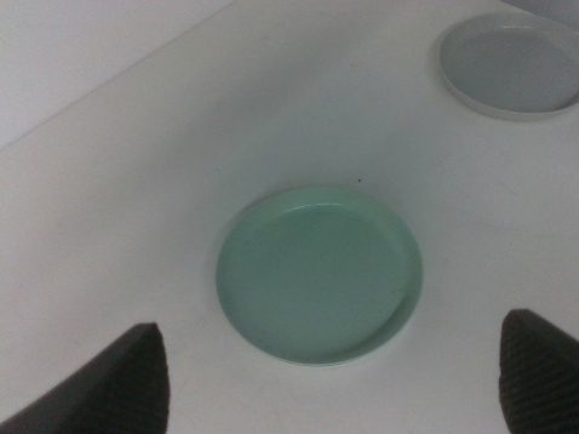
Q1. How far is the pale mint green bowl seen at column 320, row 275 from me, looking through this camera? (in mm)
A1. around 515 mm

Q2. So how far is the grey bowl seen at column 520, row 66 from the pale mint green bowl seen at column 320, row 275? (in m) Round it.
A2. around 0.38 m

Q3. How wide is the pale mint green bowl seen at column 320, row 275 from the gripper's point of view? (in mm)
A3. around 189 mm

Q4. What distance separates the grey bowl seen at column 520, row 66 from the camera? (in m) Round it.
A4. around 0.68 m

